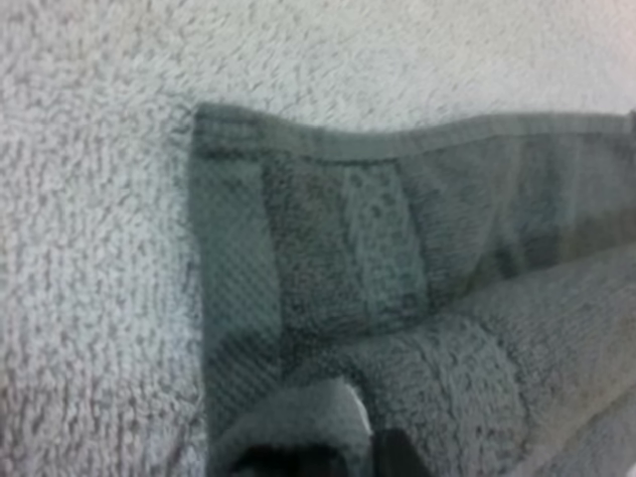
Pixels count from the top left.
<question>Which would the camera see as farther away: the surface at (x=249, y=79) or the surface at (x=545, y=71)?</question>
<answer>surface at (x=545, y=71)</answer>
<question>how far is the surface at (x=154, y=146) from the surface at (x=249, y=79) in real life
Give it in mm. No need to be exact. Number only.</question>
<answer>30</answer>
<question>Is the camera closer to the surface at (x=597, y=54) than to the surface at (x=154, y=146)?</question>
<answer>No.</answer>
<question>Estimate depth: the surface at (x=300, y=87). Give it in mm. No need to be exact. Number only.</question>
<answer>147</answer>
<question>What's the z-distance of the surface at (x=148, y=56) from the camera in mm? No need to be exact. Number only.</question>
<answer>119</answer>
